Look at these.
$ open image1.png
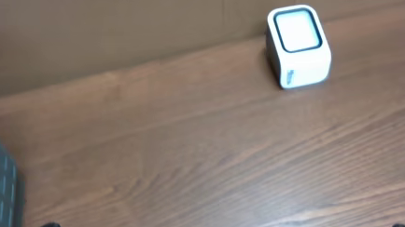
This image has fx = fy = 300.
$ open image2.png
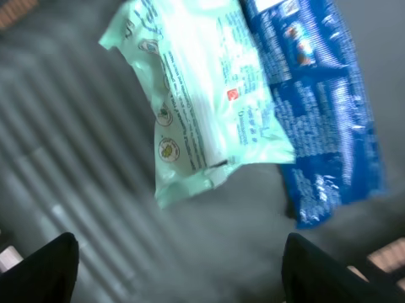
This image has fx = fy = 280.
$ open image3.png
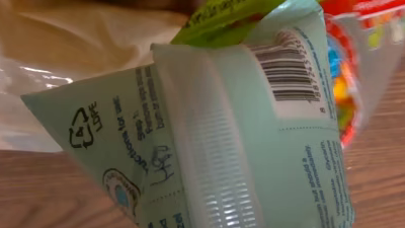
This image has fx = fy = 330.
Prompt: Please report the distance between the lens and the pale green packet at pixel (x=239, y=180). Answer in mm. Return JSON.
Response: {"estimate_mm": 65}

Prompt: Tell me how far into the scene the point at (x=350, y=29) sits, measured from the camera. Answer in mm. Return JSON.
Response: {"estimate_mm": 132}

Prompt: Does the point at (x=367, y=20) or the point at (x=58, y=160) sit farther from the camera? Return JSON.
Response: {"estimate": "point at (x=58, y=160)"}

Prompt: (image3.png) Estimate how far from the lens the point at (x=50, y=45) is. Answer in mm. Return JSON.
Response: {"estimate_mm": 164}

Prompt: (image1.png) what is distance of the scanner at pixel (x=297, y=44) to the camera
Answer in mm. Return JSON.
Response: {"estimate_mm": 511}

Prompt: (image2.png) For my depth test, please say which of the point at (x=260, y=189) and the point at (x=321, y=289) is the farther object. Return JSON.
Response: {"estimate": "point at (x=260, y=189)"}

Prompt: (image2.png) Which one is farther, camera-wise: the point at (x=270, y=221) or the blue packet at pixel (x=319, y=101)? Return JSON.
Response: {"estimate": "point at (x=270, y=221)"}

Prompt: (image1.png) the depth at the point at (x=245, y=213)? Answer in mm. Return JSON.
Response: {"estimate_mm": 409}

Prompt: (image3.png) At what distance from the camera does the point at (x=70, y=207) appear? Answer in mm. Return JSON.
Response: {"estimate_mm": 243}

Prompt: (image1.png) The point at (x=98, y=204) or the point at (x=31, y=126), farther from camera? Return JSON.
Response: {"estimate": "point at (x=31, y=126)"}

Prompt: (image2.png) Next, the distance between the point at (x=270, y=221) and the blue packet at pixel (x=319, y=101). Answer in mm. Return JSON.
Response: {"estimate_mm": 89}

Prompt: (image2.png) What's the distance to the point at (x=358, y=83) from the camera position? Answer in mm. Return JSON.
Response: {"estimate_mm": 148}

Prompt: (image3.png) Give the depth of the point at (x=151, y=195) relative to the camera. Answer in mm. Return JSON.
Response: {"estimate_mm": 68}

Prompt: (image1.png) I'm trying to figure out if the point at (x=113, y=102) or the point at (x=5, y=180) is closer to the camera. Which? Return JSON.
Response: {"estimate": "point at (x=5, y=180)"}

